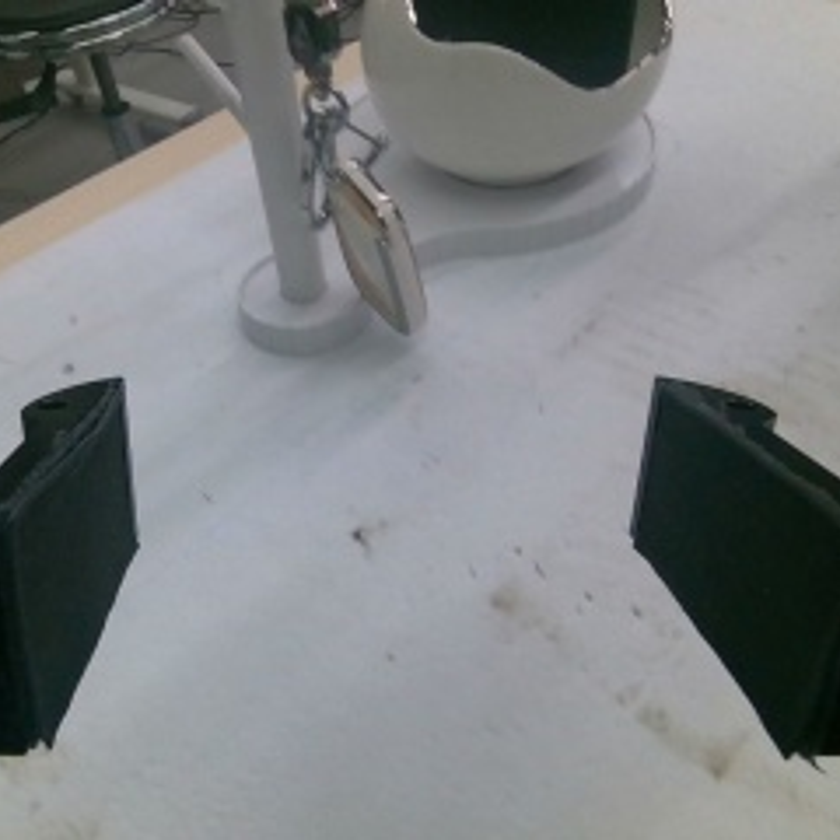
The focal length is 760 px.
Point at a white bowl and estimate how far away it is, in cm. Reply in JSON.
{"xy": [484, 113], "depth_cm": 30.7}
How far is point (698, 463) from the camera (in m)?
0.096
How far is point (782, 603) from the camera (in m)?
0.080
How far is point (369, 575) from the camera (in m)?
0.245
